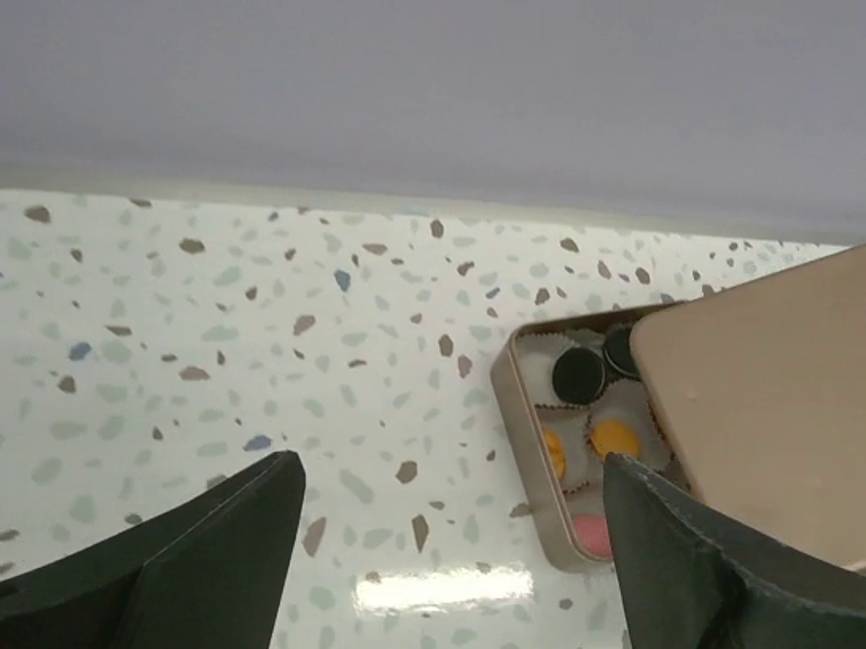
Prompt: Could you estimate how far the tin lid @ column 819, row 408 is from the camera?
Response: That's 34 centimeters.

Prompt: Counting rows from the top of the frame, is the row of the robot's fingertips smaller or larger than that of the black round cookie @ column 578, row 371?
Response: The row number is larger for the robot's fingertips.

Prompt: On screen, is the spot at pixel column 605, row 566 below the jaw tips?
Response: Yes.

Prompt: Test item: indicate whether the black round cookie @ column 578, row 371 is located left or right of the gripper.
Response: I'm going with right.

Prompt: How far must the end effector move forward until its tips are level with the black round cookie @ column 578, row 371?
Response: 25 centimeters forward.

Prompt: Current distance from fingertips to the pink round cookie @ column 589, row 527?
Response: My estimate: 34 centimeters.

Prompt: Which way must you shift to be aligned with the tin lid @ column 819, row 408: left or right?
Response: For the tin lid @ column 819, row 408, it's right.

